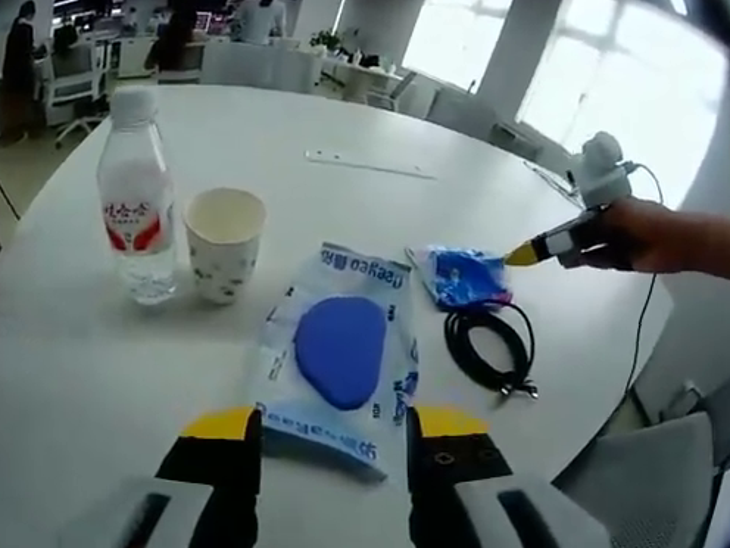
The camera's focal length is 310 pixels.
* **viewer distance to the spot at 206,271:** 0.213 meters
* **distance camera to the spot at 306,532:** 0.140 meters
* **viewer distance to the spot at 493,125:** 2.006 meters
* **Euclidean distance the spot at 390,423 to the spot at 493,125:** 2.372 meters
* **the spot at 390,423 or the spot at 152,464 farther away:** the spot at 390,423
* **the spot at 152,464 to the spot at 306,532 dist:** 0.106 meters
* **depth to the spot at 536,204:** 0.861 meters
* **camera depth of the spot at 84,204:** 0.263 meters
